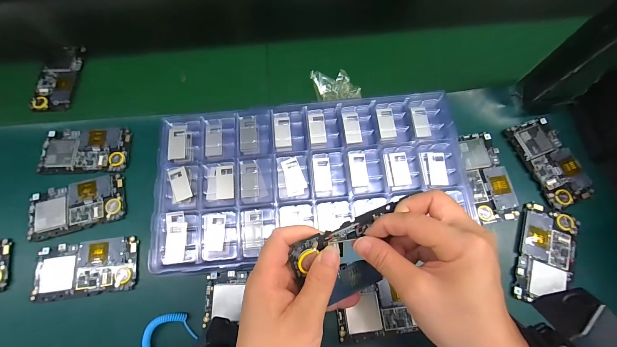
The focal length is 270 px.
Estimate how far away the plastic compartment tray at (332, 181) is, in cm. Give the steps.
Edges: (155, 197), (464, 166)
True span ≈ 40.4 cm
Apparent span = √((464 − 155)² + (197 − 166)²) = 311 px
Depth = focal length × true span / apparent span = 270 × 40.4 / 311 = 35.1 cm
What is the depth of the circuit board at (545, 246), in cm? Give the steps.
Edges: (541, 204), (528, 302)
True span ≈ 12.4 cm
Apparent span = √((541 − 528)² + (302 − 204)²) = 99 px
Depth = focal length × true span / apparent span = 270 × 12.4 / 99 = 33.8 cm
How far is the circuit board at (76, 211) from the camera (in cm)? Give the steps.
Edges: (28, 219), (125, 194)
True span ≈ 13.7 cm
Apparent span = √((125 − 28)² + (219 − 194)²) = 100 px
Depth = focal length × true span / apparent span = 270 × 13.7 / 100 = 37.0 cm
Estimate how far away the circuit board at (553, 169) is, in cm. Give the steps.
Edges: (524, 122), (576, 202)
True span ≈ 13.3 cm
Apparent span = √((576 − 524)² + (202 − 122)²) = 95 px
Depth = focal length × true span / apparent span = 270 × 13.3 / 95 = 37.8 cm
